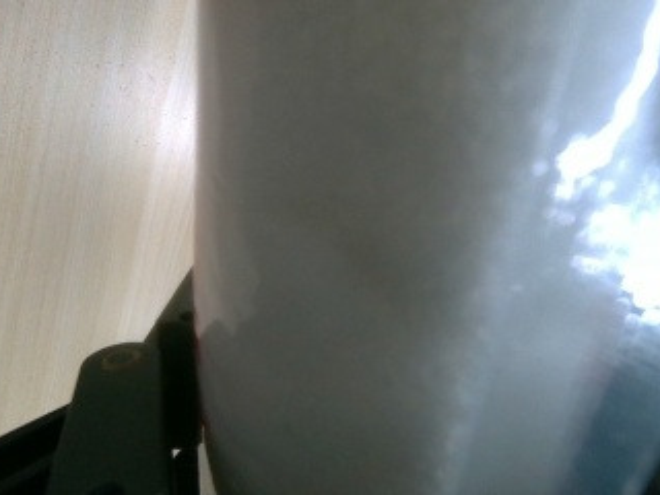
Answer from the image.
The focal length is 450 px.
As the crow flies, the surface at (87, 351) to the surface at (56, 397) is 0.025 metres.
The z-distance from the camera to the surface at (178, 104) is 0.247 metres.
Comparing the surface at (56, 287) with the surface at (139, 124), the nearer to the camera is the surface at (56, 287).
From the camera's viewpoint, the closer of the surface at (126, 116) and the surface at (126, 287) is the surface at (126, 116).
